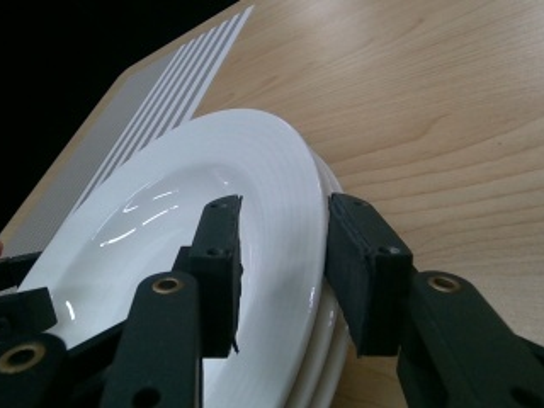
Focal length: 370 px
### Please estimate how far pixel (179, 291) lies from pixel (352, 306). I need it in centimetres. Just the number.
3.6

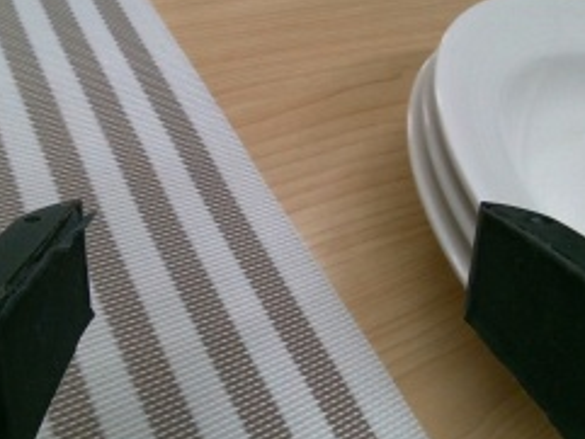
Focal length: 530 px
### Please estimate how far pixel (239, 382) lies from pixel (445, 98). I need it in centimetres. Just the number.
10.8

